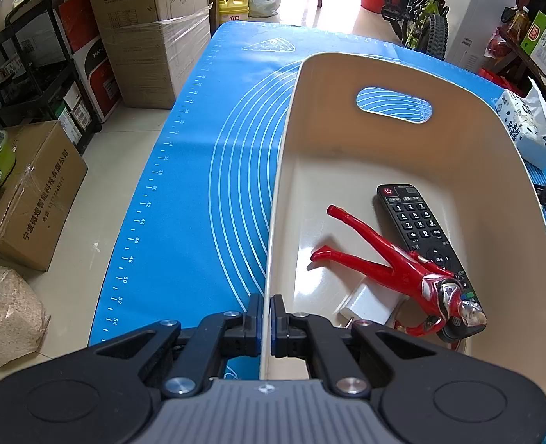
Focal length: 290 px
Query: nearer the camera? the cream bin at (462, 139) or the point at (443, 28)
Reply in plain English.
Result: The cream bin at (462, 139) sits closer.
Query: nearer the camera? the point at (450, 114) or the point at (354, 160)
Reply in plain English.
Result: The point at (450, 114) sits closer.
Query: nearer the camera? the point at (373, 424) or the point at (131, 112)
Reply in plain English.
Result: The point at (373, 424) sits closer.
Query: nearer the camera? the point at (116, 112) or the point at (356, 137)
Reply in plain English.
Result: The point at (356, 137) sits closer.
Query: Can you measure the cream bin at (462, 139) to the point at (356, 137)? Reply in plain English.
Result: Somewhere around 11.8cm.
